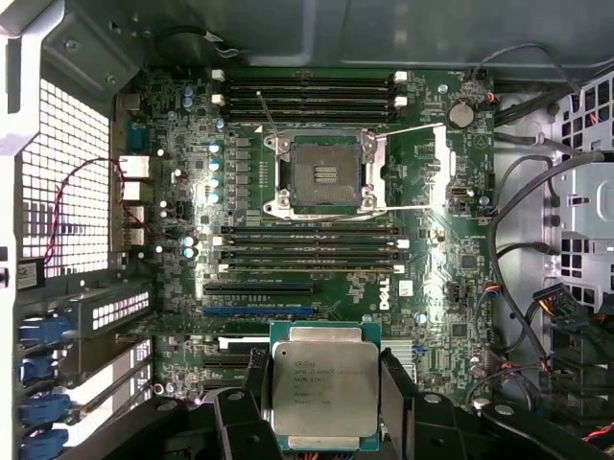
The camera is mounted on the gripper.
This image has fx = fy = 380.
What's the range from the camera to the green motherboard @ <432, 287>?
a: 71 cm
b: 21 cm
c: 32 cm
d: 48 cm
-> c
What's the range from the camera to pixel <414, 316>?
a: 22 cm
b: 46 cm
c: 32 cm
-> c
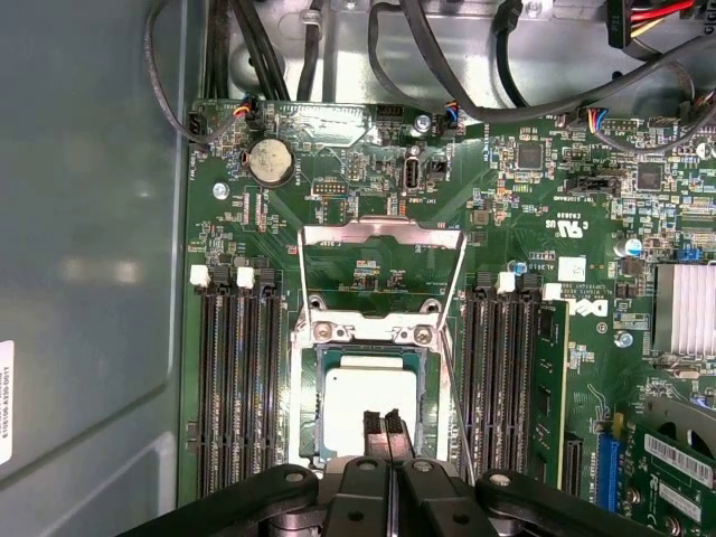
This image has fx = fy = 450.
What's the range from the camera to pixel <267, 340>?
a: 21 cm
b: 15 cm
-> a
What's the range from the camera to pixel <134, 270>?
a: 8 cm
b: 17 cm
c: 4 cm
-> b
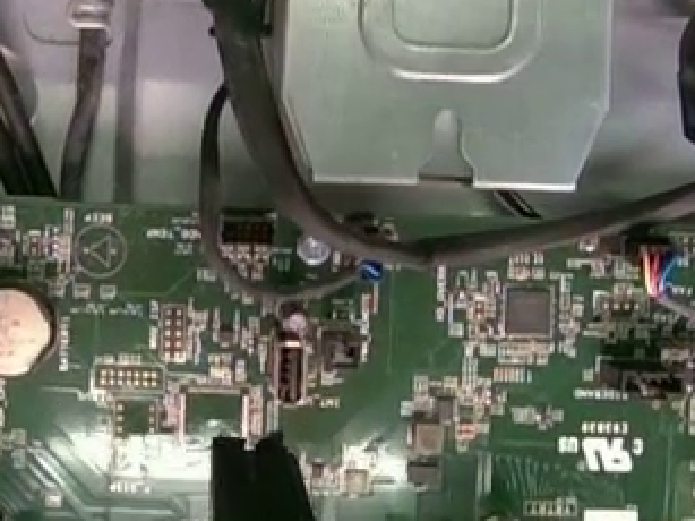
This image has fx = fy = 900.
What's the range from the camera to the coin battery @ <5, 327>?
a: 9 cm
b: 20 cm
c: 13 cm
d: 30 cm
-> b
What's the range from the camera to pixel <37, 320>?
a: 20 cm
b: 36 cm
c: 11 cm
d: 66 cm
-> a
